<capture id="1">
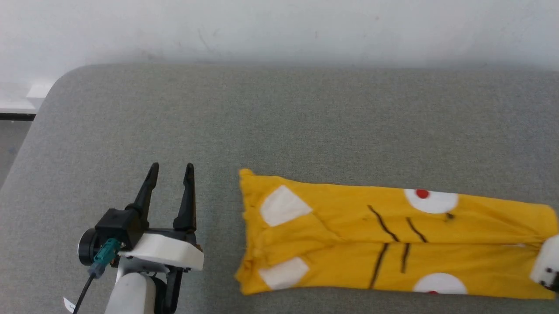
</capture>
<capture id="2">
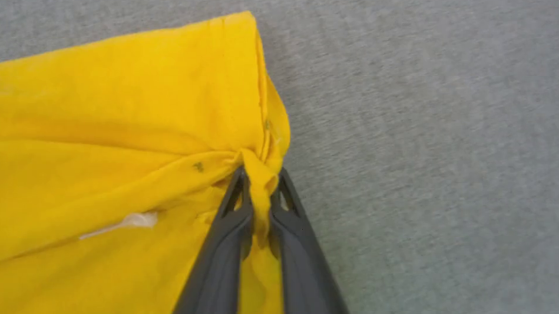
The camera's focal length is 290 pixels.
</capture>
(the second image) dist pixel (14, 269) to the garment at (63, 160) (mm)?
about 44 mm
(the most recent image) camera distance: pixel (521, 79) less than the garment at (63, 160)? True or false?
false
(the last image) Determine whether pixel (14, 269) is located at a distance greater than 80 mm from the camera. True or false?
true
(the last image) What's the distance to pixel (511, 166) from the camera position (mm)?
about 129 mm
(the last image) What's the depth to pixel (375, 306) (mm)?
about 116 mm
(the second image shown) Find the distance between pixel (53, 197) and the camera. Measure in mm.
about 101 mm
